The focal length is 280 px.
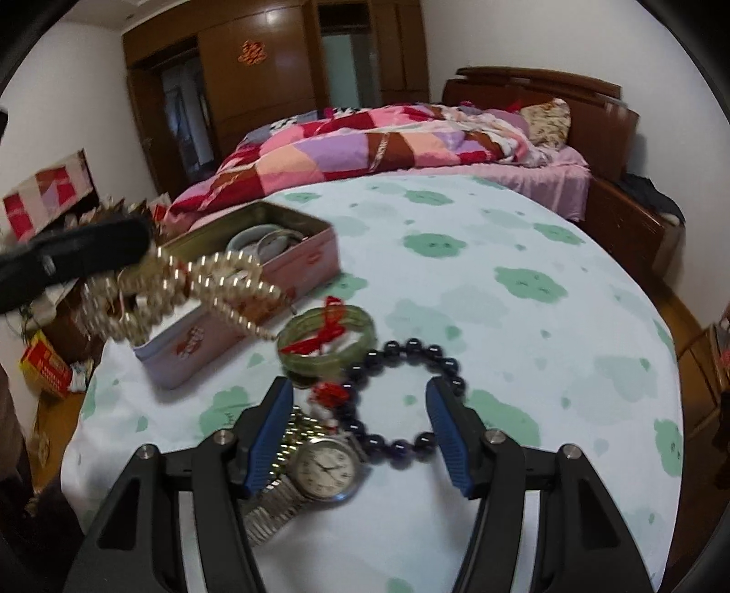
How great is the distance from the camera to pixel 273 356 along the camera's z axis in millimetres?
195

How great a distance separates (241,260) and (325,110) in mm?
2261

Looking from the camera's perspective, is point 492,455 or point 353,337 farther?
point 353,337

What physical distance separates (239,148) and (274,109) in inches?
63.24

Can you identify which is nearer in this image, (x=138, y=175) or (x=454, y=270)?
(x=454, y=270)

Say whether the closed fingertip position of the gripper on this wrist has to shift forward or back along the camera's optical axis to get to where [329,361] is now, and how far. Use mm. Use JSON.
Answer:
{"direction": "forward", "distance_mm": 42}

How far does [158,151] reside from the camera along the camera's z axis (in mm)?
2336

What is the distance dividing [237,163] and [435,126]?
0.928 meters

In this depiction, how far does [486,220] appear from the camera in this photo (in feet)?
0.980

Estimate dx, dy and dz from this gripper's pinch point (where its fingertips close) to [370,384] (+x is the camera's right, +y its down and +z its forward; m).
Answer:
(0.008, 0.009, 0.042)

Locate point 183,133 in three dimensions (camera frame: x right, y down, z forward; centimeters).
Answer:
(-263.5, -271.2, 300.1)

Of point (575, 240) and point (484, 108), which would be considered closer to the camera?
point (575, 240)

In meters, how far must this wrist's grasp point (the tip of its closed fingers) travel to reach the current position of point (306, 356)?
0.054

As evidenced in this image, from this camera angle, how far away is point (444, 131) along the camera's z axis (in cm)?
99.1

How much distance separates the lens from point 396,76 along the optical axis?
2385 millimetres

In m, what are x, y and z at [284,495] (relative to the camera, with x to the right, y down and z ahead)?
(-0.035, 0.090, 0.112)

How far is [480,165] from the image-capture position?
0.941m

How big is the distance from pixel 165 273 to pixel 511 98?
2.288 meters

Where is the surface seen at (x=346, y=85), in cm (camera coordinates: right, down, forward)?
(-12.7, -310.8, 292.0)

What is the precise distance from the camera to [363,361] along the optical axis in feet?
0.584

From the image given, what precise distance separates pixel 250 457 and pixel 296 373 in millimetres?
111

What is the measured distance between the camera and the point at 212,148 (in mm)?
3599

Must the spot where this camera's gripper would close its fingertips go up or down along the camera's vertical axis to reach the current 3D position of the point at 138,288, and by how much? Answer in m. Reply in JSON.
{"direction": "up", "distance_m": 0.045}

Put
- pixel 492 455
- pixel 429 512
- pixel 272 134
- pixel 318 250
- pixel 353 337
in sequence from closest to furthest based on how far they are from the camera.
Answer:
pixel 492 455 → pixel 429 512 → pixel 353 337 → pixel 318 250 → pixel 272 134

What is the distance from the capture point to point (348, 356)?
0.174m

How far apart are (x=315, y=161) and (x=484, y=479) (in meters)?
0.968

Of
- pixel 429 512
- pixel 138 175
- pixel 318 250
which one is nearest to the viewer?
pixel 429 512
